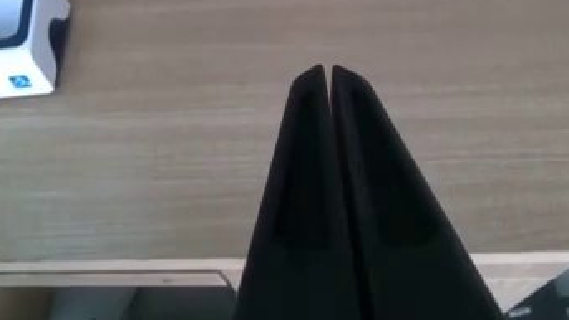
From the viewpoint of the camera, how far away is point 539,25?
19.96 inches

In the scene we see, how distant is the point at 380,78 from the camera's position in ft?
1.62

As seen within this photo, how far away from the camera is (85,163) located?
475mm

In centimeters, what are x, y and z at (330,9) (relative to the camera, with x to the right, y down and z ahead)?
(4.6, -15.1, 53.0)

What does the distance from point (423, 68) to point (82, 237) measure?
33.2 centimetres

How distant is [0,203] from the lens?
0.46 m

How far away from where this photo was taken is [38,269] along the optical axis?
1.468 ft

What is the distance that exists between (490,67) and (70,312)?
97.1 centimetres

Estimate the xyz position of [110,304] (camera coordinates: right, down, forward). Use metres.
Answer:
(-0.354, 0.292, 1.122)

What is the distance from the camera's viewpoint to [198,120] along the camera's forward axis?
48.6 cm

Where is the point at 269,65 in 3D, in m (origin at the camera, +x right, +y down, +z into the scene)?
(-0.014, -0.090, 0.507)

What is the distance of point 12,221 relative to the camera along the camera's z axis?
45.6cm

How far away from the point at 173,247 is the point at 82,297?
814 mm

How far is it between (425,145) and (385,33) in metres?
0.12

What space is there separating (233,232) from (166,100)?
0.472ft

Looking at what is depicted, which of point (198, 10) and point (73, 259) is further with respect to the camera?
point (198, 10)

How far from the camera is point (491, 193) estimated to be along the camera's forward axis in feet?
1.45

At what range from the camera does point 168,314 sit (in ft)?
3.62

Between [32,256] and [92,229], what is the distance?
0.05 m

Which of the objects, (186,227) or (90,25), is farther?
(90,25)
